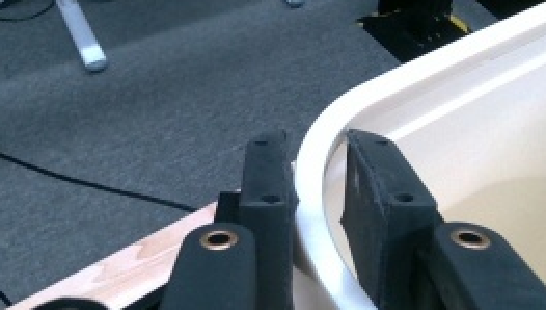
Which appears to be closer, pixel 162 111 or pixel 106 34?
pixel 162 111

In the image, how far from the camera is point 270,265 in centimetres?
8.0

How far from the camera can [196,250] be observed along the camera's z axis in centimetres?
6.8

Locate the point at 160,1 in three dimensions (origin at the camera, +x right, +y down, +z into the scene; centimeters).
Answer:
(-41.1, -56.3, 163.3)

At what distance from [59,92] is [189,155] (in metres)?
0.477

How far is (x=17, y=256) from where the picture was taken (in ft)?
3.399

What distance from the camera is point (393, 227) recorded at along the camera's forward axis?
0.250 ft

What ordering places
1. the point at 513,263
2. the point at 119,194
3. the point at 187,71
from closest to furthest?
the point at 513,263 → the point at 119,194 → the point at 187,71

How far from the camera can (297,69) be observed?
1.436 meters

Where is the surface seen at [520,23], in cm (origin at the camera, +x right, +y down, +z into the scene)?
(8.4, -4.5, 15.2)

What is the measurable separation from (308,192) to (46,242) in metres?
1.121

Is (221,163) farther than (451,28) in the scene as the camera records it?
No

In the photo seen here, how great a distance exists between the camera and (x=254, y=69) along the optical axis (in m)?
1.431

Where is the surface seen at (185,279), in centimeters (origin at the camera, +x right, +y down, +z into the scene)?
(-1.2, 1.7, 6.2)

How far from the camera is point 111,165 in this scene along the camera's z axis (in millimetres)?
1194

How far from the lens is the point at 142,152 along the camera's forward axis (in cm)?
122.2

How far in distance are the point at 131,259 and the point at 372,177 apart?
35.0cm

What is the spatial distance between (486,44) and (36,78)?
1.488m

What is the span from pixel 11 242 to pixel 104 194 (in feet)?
0.760

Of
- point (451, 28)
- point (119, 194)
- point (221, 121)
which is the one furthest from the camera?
point (451, 28)

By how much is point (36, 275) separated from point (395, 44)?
49.17 inches

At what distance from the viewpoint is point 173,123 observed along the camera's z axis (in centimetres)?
128.8

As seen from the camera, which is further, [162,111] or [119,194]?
[162,111]
